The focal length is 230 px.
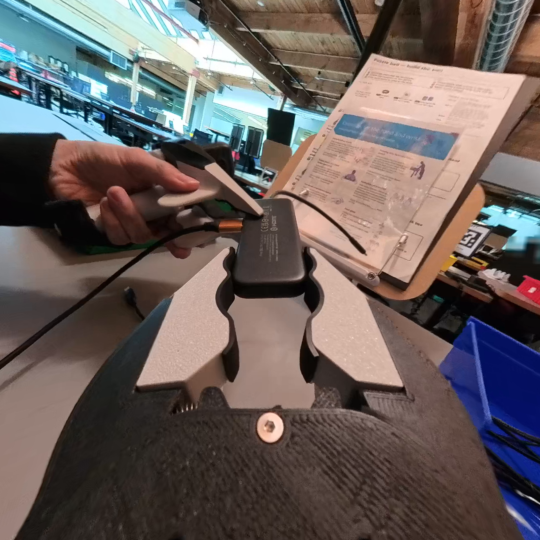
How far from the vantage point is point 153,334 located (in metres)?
0.08

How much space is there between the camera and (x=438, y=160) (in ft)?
1.26

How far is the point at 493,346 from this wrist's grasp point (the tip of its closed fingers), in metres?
0.41

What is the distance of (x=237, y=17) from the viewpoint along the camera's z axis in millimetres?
4585

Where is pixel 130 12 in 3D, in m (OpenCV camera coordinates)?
(-2.914, -5.367, 4.728)

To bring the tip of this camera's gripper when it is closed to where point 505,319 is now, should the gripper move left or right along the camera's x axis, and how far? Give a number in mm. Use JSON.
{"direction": "right", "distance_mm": 1360}

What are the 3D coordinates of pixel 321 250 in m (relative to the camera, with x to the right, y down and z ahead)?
(0.089, -0.034, 0.389)

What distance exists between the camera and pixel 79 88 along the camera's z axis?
4.65 meters

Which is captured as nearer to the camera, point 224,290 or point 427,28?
point 224,290

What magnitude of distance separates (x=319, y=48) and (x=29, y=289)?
6.94 meters

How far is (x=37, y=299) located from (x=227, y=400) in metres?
0.22

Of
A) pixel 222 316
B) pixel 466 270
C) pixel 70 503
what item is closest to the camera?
pixel 70 503

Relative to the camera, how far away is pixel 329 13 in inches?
151.22

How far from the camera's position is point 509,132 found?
36.9cm

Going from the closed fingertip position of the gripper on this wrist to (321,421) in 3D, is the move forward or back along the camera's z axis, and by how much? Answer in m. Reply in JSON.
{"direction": "back", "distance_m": 0.102}

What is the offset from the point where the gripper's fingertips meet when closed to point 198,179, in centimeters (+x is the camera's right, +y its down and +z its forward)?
(-6.0, -6.1, 3.7)

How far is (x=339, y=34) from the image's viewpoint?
3.82 meters

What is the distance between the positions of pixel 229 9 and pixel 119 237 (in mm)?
6649

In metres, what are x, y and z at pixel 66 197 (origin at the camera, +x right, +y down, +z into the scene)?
(-0.172, -0.061, 0.192)

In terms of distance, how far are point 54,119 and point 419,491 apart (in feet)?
5.51

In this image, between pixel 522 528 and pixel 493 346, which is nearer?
pixel 522 528

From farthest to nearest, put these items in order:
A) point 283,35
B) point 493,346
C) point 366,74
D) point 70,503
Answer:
1. point 283,35
2. point 366,74
3. point 493,346
4. point 70,503

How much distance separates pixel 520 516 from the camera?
0.689 feet

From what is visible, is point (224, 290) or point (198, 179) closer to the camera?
point (224, 290)

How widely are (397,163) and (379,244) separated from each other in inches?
6.18

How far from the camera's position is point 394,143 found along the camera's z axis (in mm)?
418

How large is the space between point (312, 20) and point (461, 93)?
216.14 inches
